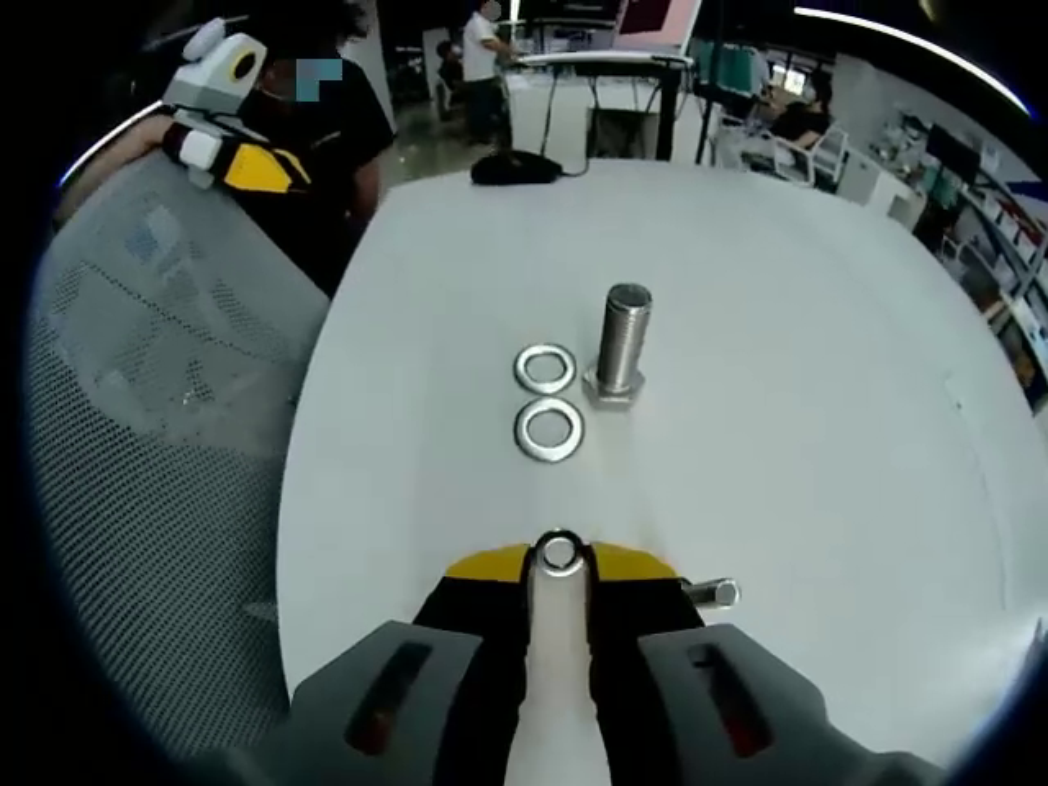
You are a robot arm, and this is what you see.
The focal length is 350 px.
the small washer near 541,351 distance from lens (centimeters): 20.6
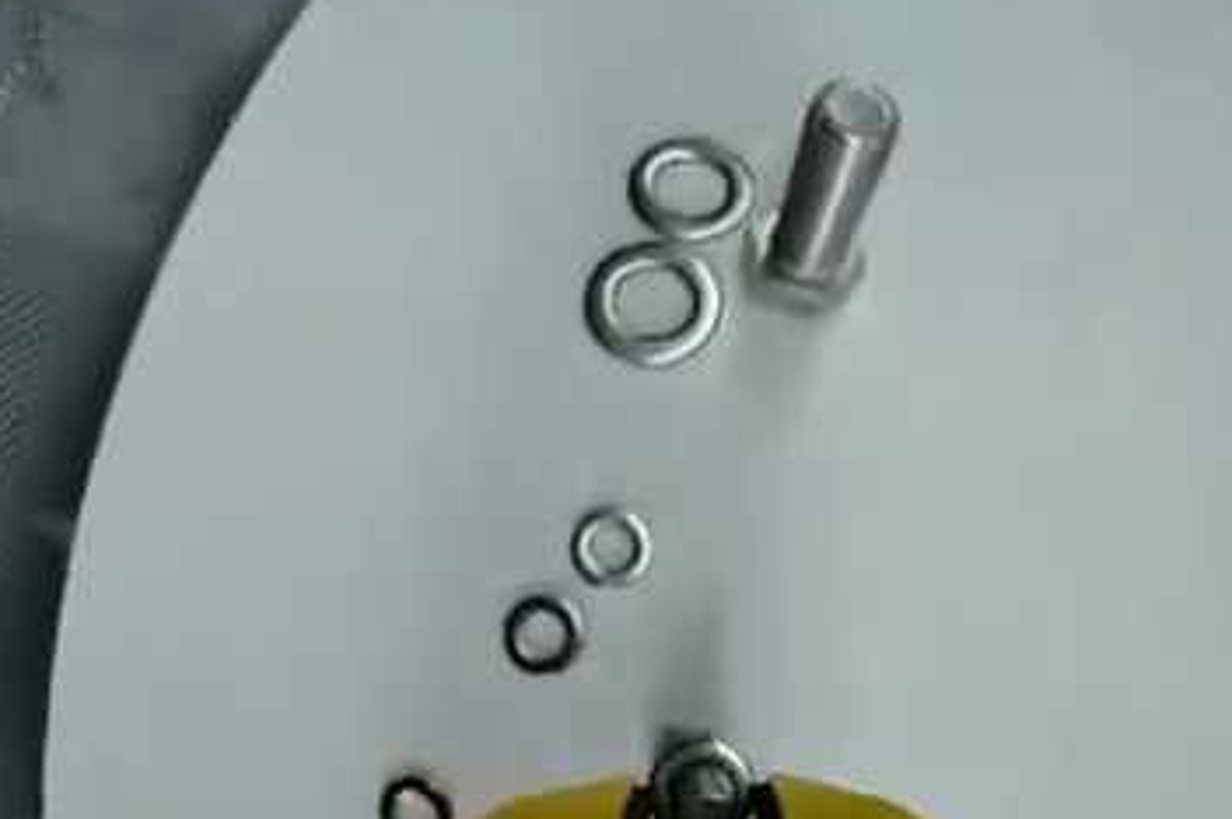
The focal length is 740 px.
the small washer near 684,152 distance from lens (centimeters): 20.8
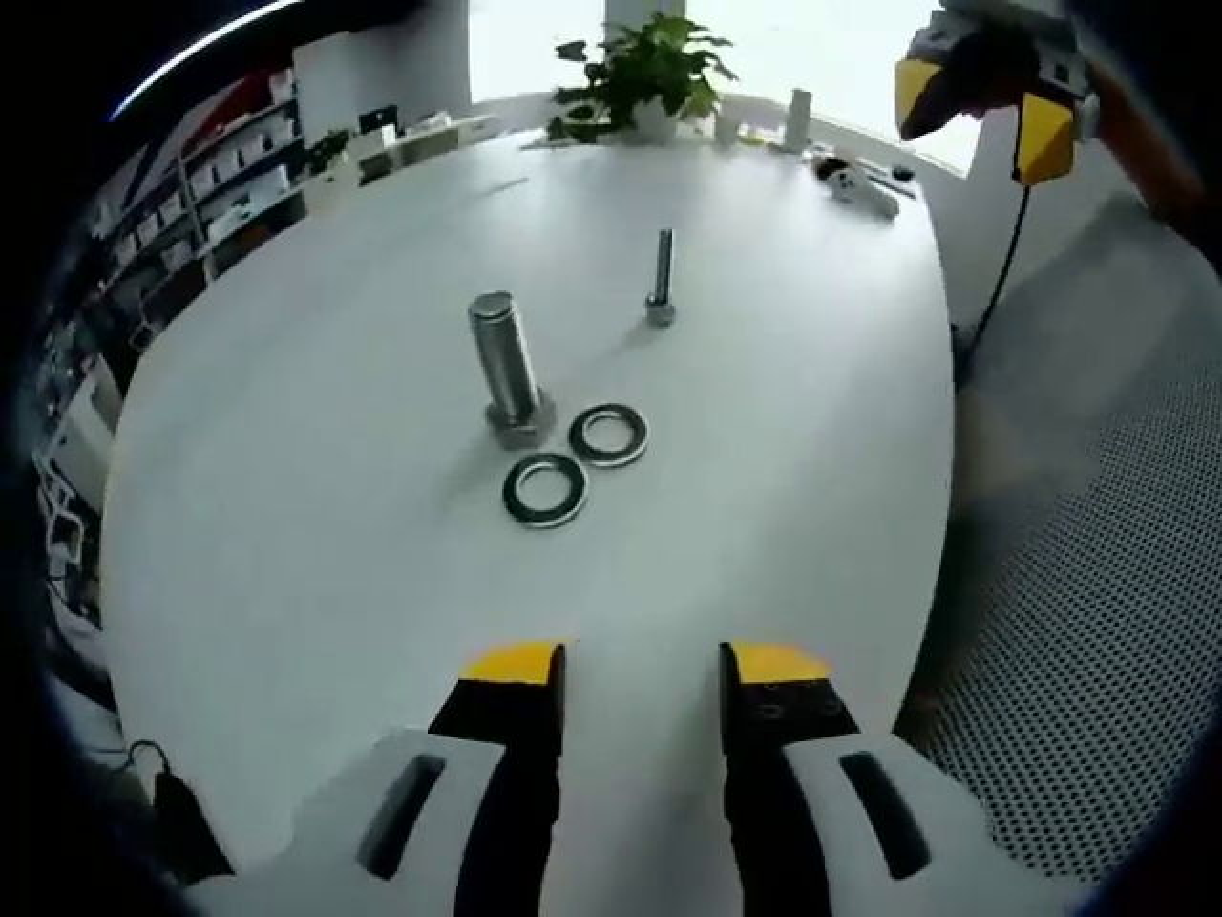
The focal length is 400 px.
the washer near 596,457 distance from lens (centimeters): 17.2
